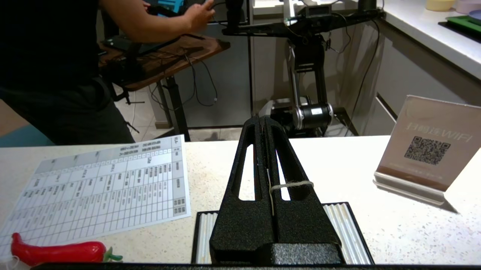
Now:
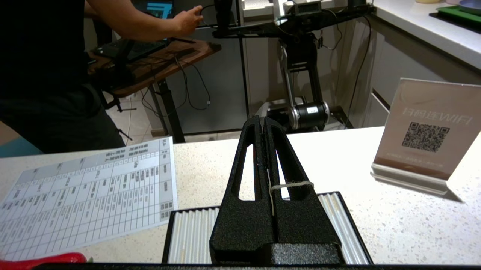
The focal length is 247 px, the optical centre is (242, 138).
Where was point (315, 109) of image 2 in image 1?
[320, 111]
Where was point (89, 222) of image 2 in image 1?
[107, 213]
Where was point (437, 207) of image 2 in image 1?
[434, 216]
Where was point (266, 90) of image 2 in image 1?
[272, 88]
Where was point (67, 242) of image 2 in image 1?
[86, 231]
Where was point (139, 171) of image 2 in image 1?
[153, 167]
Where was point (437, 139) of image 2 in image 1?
[438, 153]
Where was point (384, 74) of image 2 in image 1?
[390, 80]
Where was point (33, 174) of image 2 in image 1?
[51, 165]
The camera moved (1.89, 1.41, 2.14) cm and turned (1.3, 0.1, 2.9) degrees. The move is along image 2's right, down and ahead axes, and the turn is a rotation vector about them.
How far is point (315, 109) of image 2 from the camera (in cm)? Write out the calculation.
In image 1: (320, 111)
Lens distortion: small
With the camera's turn undone = (320, 111) rotated by (-1.3, -0.1, -2.9) degrees = (318, 113)
Disparity in y = 113 - 109 = 4 px, too small to triangulate
Depth by eye: about 118.7 cm
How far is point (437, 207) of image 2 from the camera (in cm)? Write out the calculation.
In image 1: (434, 216)
Lens distortion: small
With the camera's turn undone = (434, 216) rotated by (-1.3, -0.1, -2.9) degrees = (439, 212)
Disparity in y = 212 - 207 = 5 px, too small to triangulate
Depth by eye: about 33.4 cm
